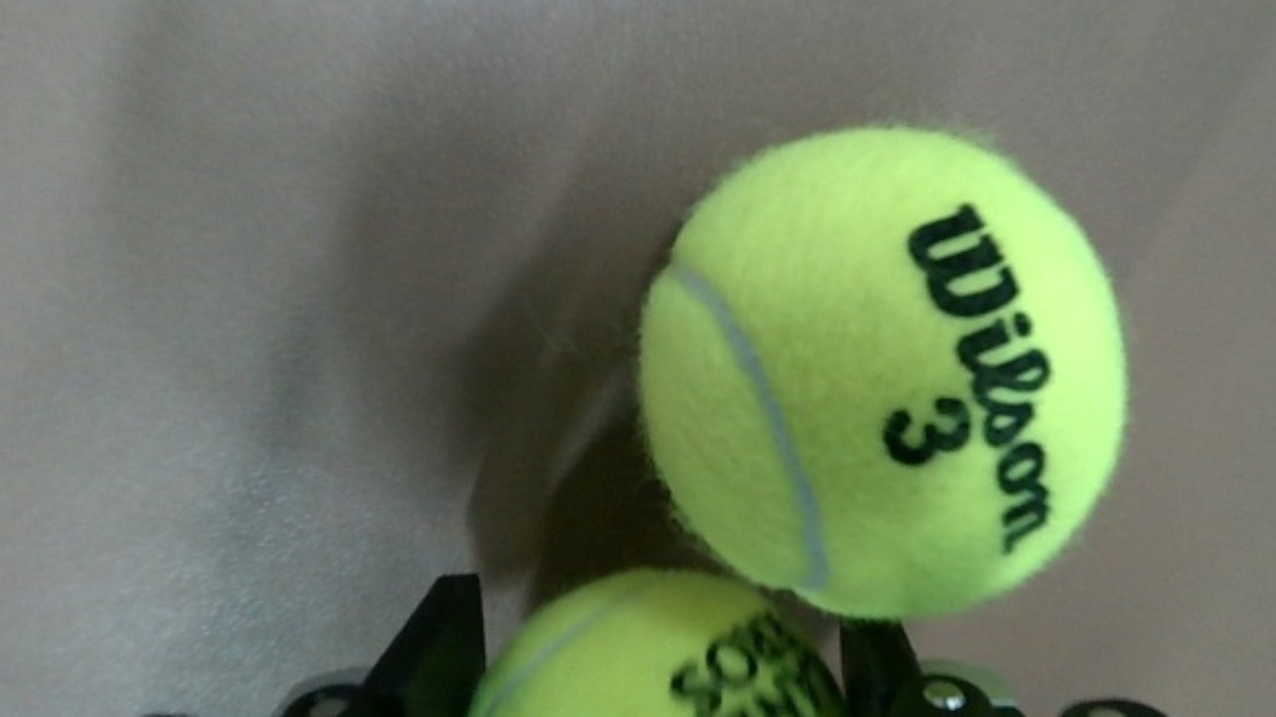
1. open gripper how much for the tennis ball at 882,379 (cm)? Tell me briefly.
The tennis ball at 882,379 is approximately 6.3 centimetres in width.
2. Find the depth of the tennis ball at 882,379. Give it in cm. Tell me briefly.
In this image, the depth of the tennis ball at 882,379 is roughly 9.5 centimetres.
